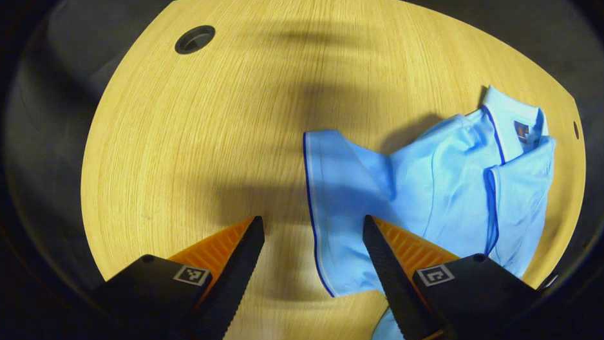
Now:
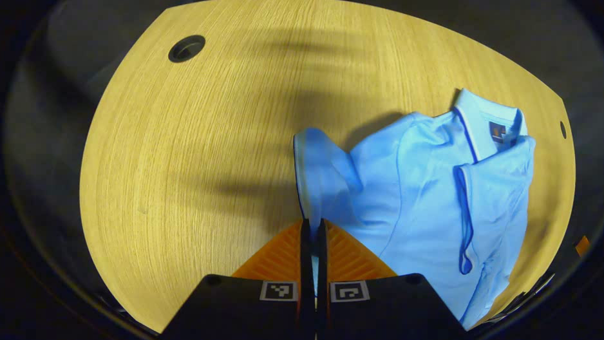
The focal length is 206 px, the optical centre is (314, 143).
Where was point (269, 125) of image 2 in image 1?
[289, 122]
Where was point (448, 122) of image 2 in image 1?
[478, 121]
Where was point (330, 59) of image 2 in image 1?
[354, 51]
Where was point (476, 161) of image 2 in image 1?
[504, 163]
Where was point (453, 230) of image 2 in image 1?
[480, 235]
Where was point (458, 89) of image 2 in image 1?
[485, 87]
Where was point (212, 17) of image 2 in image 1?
[222, 7]
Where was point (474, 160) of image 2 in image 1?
[502, 161]
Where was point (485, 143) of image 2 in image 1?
[512, 144]
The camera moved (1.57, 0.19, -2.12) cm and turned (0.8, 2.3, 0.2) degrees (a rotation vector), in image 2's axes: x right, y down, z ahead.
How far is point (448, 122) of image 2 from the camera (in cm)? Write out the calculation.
Same point in image 1: (478, 121)
Lens distortion: too large to triangulate
Estimated depth ≈ 20.3 cm
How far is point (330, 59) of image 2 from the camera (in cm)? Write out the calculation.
Same point in image 1: (354, 51)
Lens distortion: too large to triangulate
Estimated depth ≈ 22.5 cm
